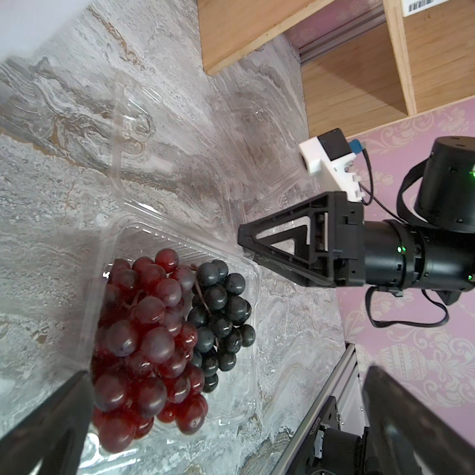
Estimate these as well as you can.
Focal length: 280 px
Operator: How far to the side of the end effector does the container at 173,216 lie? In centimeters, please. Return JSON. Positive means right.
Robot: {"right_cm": -5.6}
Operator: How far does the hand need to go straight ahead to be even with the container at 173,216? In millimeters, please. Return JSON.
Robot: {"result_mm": 191}
